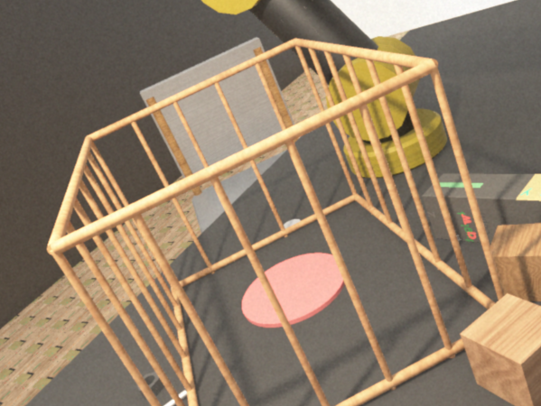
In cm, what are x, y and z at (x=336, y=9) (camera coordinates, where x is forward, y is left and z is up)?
(63.9, -7.5, 22.0)

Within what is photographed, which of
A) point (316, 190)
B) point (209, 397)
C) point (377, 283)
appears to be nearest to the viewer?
point (209, 397)

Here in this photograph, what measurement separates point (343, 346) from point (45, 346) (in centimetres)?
230.8

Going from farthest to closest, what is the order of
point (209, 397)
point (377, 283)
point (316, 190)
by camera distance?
point (316, 190), point (377, 283), point (209, 397)

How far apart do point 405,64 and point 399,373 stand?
0.200m

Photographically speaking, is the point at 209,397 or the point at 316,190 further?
the point at 316,190

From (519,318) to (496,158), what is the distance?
30.9 cm

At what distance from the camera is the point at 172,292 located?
608 millimetres

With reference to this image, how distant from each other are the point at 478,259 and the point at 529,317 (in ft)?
0.457

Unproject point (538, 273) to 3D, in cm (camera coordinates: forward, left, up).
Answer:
(38.1, -18.1, -4.8)

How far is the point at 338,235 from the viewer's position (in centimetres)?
58.9

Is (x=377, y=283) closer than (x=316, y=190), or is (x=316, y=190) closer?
(x=377, y=283)

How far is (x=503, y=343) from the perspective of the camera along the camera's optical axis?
316mm

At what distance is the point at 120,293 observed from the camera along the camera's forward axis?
260.7 cm

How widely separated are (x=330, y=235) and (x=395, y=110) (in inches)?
13.24

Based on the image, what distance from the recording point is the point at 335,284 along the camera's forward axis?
1.656 ft

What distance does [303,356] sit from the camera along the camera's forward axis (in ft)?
1.153

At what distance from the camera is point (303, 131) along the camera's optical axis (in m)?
0.305

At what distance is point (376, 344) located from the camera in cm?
36.2

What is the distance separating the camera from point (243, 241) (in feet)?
1.043

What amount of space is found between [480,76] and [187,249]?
1.642ft

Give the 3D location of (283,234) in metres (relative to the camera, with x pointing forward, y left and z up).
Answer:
(0.631, -0.014, -0.035)
